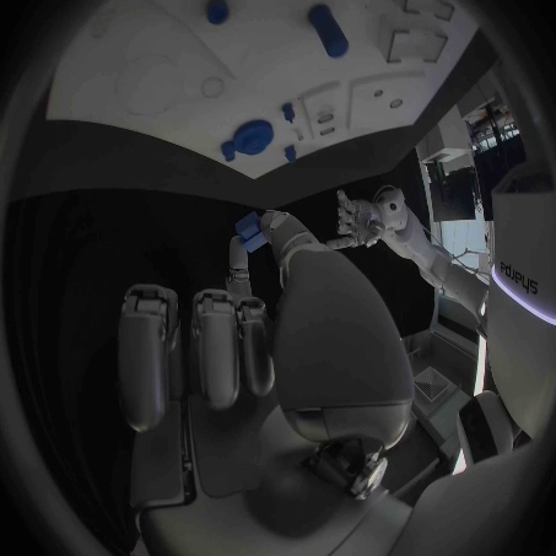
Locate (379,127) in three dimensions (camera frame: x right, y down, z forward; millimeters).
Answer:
(203, -238, 238)

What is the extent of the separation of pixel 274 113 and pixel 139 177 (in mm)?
218

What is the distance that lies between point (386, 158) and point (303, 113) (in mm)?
416

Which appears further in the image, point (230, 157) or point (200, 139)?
point (230, 157)

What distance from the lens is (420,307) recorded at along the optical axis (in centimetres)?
117.4

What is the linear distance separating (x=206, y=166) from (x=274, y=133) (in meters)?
0.127

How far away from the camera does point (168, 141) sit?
6.02 inches

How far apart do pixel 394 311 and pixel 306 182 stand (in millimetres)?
1251

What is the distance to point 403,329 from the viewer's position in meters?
1.243

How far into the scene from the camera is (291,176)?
0.433 metres

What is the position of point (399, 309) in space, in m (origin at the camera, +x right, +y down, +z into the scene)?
(1.066, 0.223, 1.212)

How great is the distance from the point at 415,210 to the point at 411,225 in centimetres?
116.3

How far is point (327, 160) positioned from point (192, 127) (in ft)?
1.120

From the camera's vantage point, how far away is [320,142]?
284mm

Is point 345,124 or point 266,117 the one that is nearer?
point 266,117

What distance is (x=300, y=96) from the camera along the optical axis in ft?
0.517

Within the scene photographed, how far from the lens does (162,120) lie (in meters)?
0.120

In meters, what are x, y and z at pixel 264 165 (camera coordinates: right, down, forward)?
(-0.027, -0.192, 0.318)

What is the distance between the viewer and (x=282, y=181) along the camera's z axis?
17.80 inches

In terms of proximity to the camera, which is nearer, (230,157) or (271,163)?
(230,157)

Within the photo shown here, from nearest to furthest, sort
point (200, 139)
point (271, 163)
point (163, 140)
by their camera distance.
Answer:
1. point (163, 140)
2. point (200, 139)
3. point (271, 163)

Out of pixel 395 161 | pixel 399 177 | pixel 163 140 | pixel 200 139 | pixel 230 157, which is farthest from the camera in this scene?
pixel 399 177

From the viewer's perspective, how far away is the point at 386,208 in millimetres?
345
